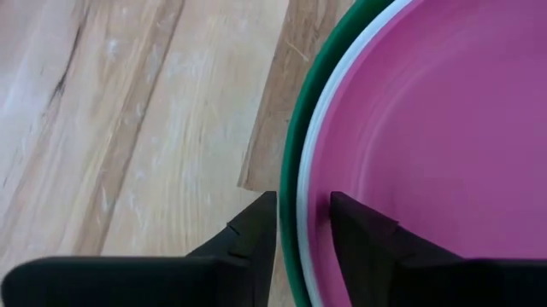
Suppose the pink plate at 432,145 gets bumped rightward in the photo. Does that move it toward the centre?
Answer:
No
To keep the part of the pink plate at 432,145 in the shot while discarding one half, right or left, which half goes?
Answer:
Left
